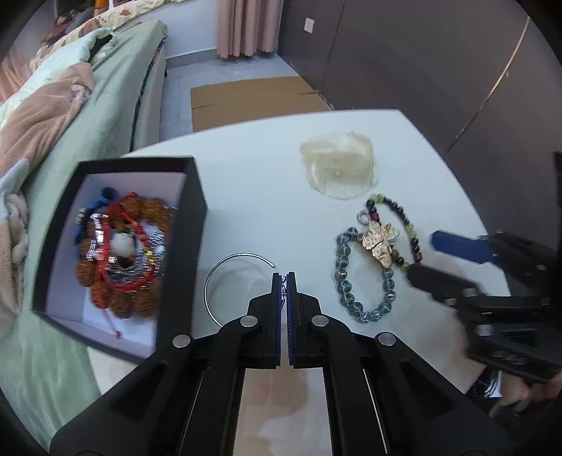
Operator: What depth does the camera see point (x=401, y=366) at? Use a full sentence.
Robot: The photo places point (x=401, y=366) at a depth of 5.2 centimetres.
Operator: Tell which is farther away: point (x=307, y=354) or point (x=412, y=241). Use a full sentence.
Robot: Depth comparison of point (x=307, y=354) and point (x=412, y=241): the farther is point (x=412, y=241).
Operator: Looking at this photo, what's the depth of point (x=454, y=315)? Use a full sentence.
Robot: Point (x=454, y=315) sits 14.6 centimetres from the camera.
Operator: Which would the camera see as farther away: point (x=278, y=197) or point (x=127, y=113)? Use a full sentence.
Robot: Out of point (x=278, y=197) and point (x=127, y=113), the one further from the camera is point (x=127, y=113).
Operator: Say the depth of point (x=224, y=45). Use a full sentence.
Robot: The photo places point (x=224, y=45) at a depth of 101.7 centimetres.
